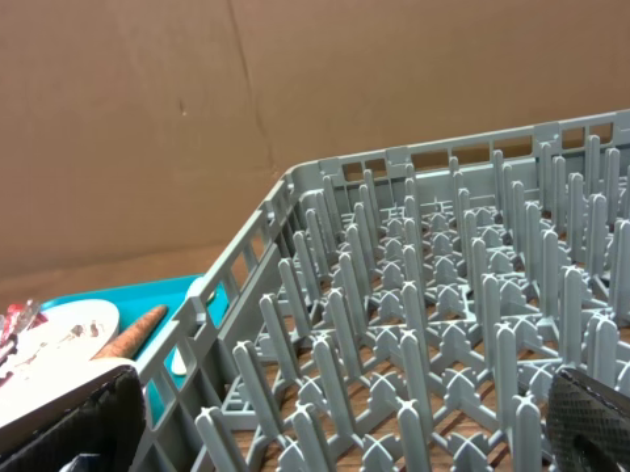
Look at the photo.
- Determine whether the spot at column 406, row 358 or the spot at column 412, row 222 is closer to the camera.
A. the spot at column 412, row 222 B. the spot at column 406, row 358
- B
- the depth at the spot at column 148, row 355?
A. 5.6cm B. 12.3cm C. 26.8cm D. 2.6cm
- C
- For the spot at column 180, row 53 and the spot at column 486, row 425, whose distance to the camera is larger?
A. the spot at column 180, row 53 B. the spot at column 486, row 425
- A
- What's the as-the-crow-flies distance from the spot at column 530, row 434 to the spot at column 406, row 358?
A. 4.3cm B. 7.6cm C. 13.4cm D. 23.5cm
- B
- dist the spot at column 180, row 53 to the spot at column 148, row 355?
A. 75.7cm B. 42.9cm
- B
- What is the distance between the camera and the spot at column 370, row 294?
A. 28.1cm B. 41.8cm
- B
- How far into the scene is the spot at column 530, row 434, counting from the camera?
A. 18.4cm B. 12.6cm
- A
